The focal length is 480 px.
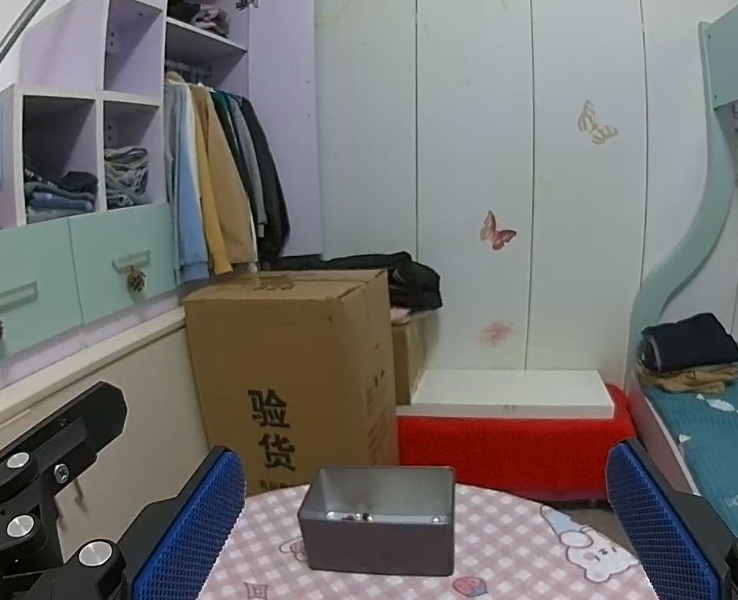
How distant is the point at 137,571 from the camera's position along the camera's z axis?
0.070 meters

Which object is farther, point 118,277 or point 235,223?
point 235,223

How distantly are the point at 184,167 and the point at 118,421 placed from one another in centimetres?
124.9

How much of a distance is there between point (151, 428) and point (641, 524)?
1.157 meters

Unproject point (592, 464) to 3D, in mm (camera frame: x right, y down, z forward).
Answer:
(692, 515, 1342)

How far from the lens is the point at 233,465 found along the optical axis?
0.109m

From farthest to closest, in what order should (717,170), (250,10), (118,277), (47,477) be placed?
1. (250,10)
2. (717,170)
3. (118,277)
4. (47,477)

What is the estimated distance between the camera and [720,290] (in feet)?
4.680

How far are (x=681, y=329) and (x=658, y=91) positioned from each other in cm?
83.2

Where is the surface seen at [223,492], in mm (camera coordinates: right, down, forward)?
(-34, 44, 102)

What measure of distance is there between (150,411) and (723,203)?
187.8cm

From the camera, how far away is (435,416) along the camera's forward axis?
1.486 metres

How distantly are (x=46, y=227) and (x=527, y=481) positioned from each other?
4.913 ft

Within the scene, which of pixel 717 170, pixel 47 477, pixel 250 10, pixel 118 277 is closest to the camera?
pixel 47 477

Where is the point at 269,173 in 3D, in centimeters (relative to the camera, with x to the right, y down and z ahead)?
(-34.4, -43.0, 160.4)

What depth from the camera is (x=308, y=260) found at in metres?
1.748

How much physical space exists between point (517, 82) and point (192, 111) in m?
1.054

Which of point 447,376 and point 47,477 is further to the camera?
point 447,376

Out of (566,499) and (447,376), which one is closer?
(566,499)

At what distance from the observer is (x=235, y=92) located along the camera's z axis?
1.661m

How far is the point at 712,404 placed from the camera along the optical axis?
116.7 cm

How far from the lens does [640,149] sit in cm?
142.1

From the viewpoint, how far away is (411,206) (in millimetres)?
1690
